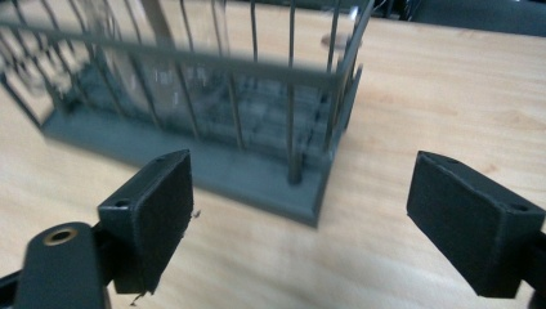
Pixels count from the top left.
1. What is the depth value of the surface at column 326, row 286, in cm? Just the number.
14.6
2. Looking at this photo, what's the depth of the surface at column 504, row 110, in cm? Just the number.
24.0
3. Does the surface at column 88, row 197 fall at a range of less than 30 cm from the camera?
Yes.
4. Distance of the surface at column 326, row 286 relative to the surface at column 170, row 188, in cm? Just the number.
10.7
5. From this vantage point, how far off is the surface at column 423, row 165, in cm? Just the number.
8.5
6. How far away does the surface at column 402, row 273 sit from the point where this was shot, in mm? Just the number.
149
